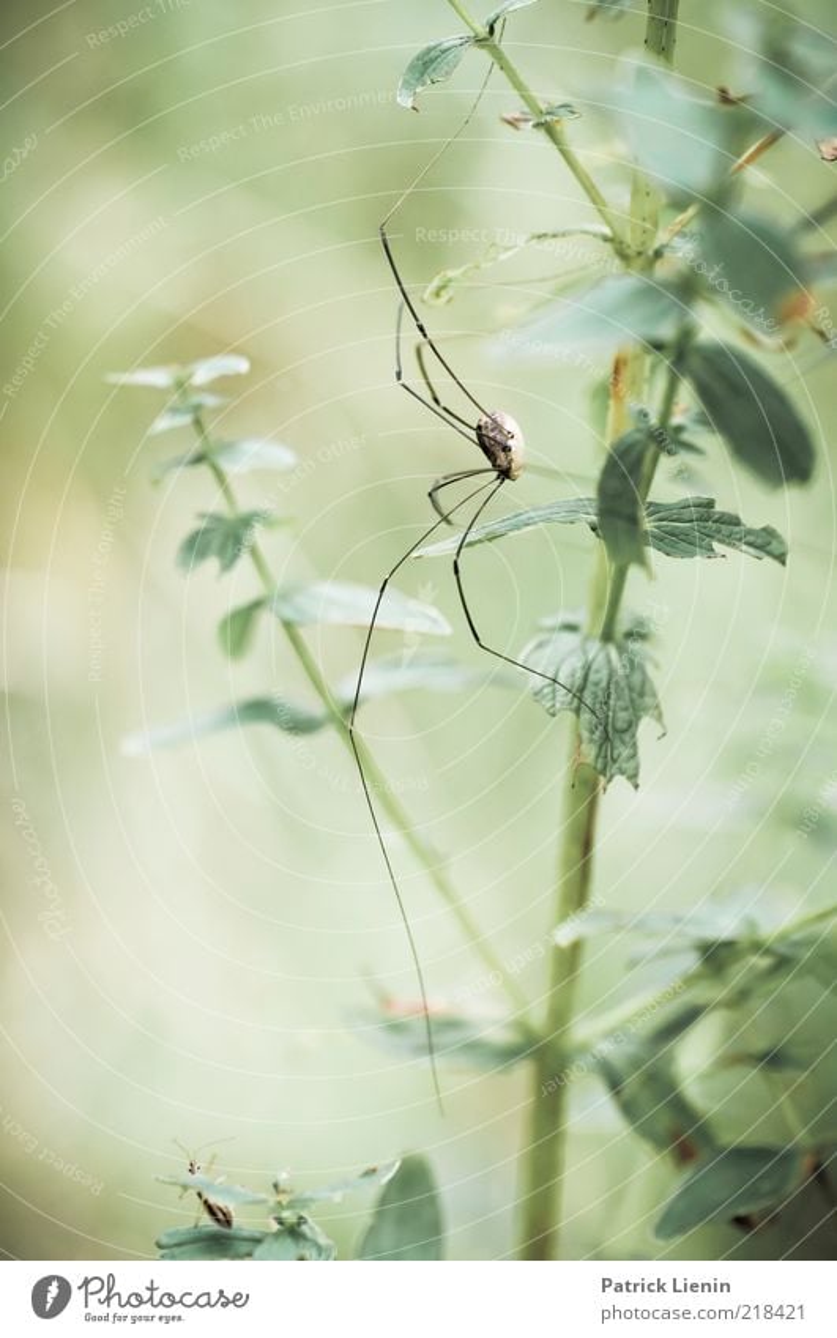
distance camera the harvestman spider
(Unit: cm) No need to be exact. 17 centimetres
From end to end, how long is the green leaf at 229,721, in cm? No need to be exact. 2 centimetres
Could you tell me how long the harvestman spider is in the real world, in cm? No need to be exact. 9 centimetres
